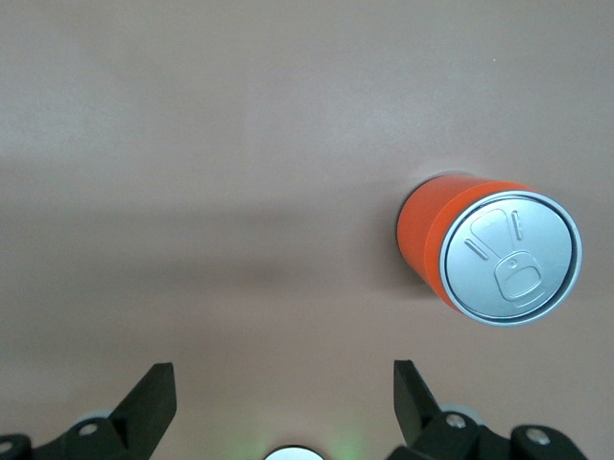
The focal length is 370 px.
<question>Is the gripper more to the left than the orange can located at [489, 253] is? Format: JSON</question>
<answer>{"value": true}</answer>
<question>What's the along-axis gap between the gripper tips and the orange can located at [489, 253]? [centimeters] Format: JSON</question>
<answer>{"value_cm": 26.8}</answer>
